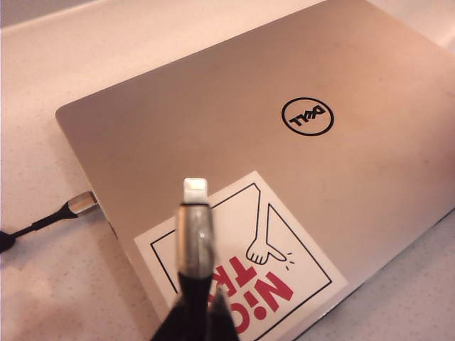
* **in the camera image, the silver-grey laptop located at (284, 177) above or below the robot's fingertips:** above
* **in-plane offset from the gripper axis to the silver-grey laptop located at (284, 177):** 4.3 centimeters right, then 3.1 centimeters down
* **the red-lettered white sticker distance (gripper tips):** 9.6 centimeters
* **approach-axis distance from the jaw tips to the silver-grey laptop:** 12.6 centimeters
